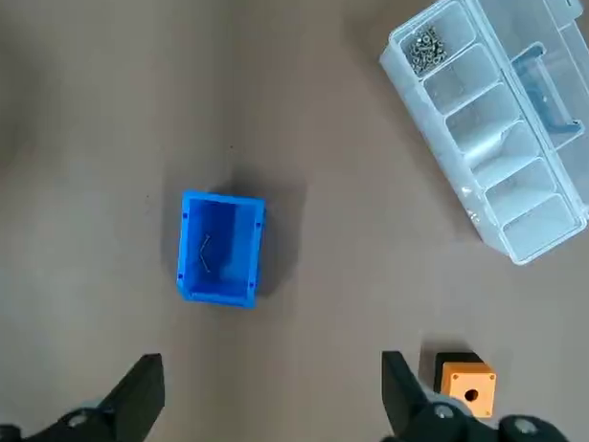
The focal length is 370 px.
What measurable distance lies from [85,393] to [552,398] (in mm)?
818

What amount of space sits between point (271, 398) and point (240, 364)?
0.270 ft

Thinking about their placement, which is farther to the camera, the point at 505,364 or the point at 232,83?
the point at 505,364

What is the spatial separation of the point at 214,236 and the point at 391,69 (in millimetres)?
366

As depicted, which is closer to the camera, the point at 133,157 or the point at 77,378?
the point at 133,157

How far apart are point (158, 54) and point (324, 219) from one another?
0.356 meters

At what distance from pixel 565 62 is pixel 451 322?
1.384ft

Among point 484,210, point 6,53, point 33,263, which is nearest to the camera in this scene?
point 484,210

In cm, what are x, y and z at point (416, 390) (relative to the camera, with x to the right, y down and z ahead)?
(3.6, 5.0, 10.8)

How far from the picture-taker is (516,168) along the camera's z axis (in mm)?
481

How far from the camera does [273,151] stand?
578mm

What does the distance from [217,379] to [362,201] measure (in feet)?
1.289

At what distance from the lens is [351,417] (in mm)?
648

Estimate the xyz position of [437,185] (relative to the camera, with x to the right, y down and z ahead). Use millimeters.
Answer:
(225, -57, 583)

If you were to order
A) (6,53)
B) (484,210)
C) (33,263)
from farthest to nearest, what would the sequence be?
1. (33,263)
2. (6,53)
3. (484,210)

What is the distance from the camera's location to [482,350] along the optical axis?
0.626 meters

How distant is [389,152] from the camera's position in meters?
0.576

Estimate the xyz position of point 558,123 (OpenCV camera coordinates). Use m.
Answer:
(0.364, -0.134, 0.506)

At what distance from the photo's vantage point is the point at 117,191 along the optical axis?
23.23 inches

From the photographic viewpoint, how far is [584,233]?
0.592 meters

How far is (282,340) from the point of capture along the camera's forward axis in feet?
2.056

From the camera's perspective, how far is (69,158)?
1.911ft

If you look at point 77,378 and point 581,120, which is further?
point 77,378
